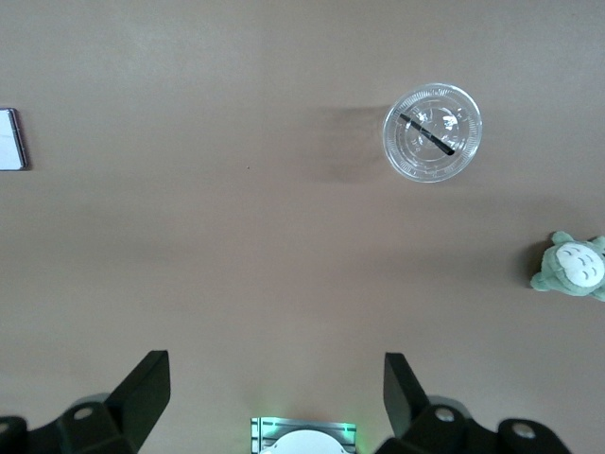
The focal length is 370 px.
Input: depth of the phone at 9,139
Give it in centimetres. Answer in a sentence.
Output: The phone at 9,139 lies at roughly 51.8cm from the camera.
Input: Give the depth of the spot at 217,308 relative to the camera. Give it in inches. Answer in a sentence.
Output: Seen from the camera, the spot at 217,308 lies at a depth of 24.0in.
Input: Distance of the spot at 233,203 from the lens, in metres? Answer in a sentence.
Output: From the lens, the spot at 233,203 is about 0.549m away.
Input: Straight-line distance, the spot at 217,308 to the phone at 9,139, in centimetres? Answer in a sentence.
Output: As the crow flies, the spot at 217,308 to the phone at 9,139 is 39.1cm.
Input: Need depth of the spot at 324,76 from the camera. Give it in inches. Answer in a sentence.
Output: In this image, the depth of the spot at 324,76 is roughly 19.1in.
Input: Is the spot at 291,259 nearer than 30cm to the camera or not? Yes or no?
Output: No.
